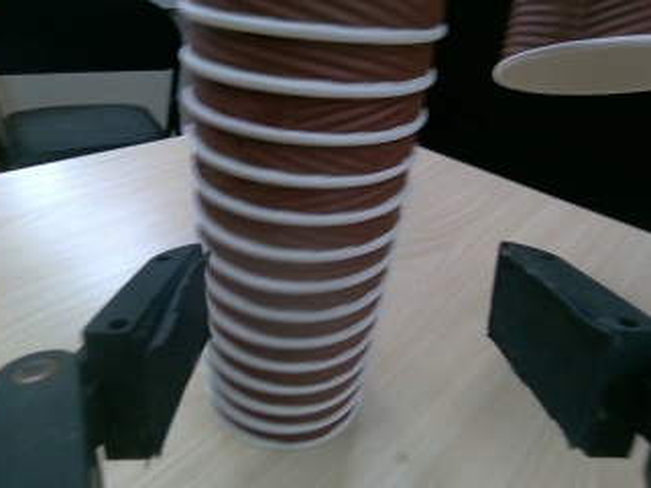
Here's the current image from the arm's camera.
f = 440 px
Tell me the distance between the camera and the spot at pixel (x=564, y=332).
=> 3.1 in.
So which is further, the spot at pixel (x=505, y=393) or the spot at pixel (x=466, y=198)?
=> The spot at pixel (x=466, y=198).
Please give distance of the spot at pixel (x=173, y=64) from the spot at pixel (x=647, y=324).
=> 45.6 in.
I'd like to know which is nearer the camera: the spot at pixel (x=647, y=324) or the spot at pixel (x=173, y=64).
=> The spot at pixel (x=647, y=324).
